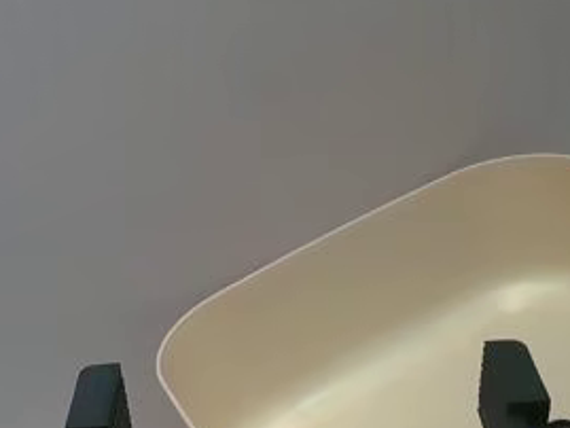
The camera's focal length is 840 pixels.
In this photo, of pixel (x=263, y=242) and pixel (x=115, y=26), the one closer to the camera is pixel (x=115, y=26).
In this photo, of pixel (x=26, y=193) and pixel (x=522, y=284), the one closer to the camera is pixel (x=26, y=193).
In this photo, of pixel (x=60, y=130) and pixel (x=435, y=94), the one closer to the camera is pixel (x=60, y=130).
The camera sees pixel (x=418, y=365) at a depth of 17 inches.
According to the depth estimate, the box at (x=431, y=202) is 17 inches from the camera.
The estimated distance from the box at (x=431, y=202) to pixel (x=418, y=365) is 3 inches.
